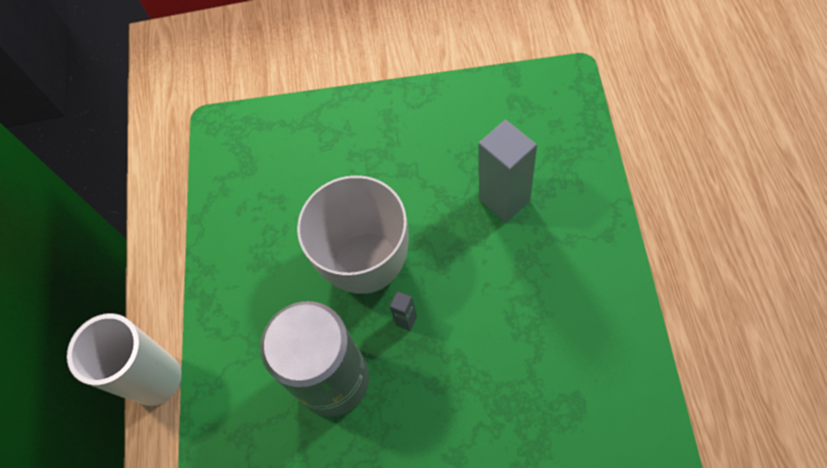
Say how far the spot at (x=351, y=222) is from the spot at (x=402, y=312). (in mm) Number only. 118
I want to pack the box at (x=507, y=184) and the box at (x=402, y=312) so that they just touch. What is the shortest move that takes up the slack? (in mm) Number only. 126
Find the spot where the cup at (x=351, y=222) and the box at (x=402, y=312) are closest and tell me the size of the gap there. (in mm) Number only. 15
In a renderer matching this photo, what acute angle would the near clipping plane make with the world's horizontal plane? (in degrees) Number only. 25
